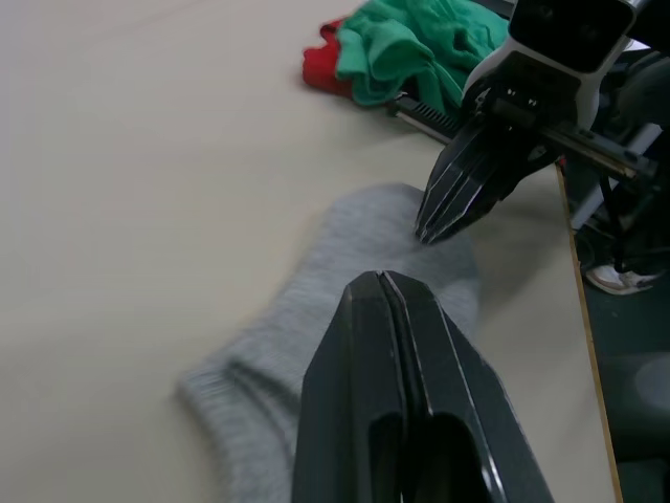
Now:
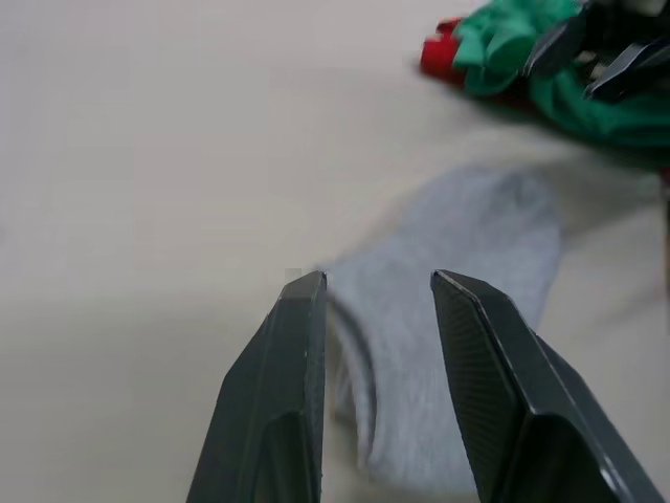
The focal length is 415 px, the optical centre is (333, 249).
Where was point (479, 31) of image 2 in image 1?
[360, 35]
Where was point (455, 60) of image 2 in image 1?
[338, 68]
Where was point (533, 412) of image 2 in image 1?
on the gripper
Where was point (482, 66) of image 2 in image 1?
[366, 73]
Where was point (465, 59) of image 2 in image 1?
[348, 66]
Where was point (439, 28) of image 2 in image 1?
[321, 31]
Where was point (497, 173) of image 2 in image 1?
[392, 196]
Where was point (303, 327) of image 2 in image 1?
on the gripper
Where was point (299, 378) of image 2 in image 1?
on the gripper
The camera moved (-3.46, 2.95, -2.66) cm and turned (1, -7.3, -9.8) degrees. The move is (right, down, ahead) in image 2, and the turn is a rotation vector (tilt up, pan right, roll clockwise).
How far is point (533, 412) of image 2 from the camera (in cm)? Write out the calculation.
Match in image 1: it moves with the camera, so can't triangulate
Depth by eye ≈ 5.7 cm
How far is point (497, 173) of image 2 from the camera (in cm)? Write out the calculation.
Match in image 1: (392, 196)
Lens distortion: small
Corrected for the turn = (392, 196) rotated by (-1, 7.3, 9.8) degrees = (455, 218)
Disparity in y = 218 − 173 = 45 px
Pixels from centre = 218 − 249 = -31 px
Depth = (focal length × move down − pixels from centre × move ahead) ÷ disparity = (415 × 2.95 − (-31) × (-2.66)) ÷ 45 = (1224.25 − 82.46) ÷ 45 = 1141.79 ÷ 45 = 25.4 cm
